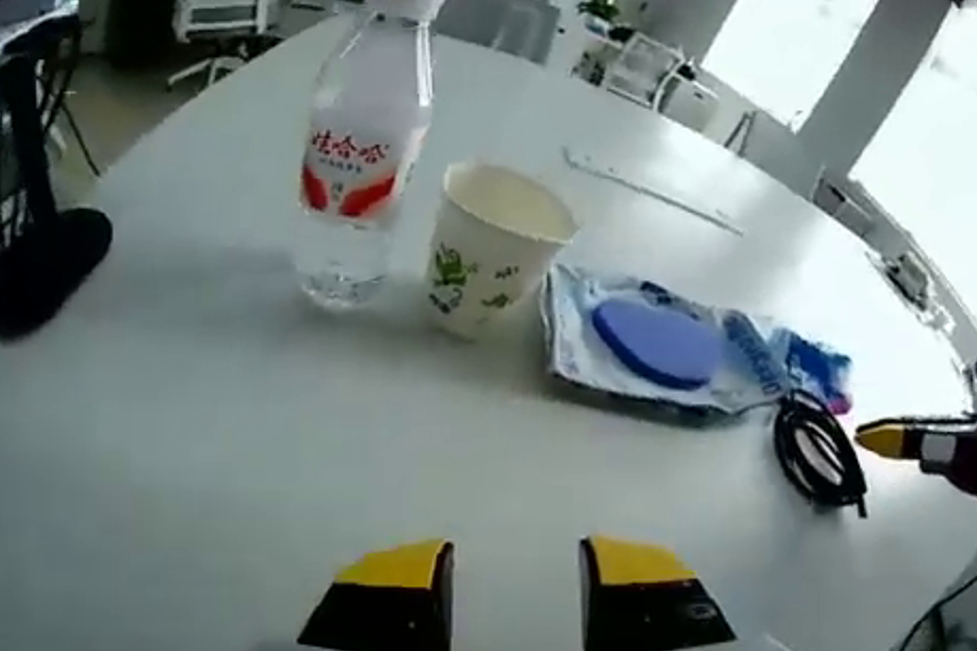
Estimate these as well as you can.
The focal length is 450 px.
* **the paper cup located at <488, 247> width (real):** 6.0 centimeters.
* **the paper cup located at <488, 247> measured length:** 9.1 centimeters.
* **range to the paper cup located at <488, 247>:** 20.6 centimeters.
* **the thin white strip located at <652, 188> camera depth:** 55.3 centimeters.
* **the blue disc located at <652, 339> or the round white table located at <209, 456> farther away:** The blue disc.
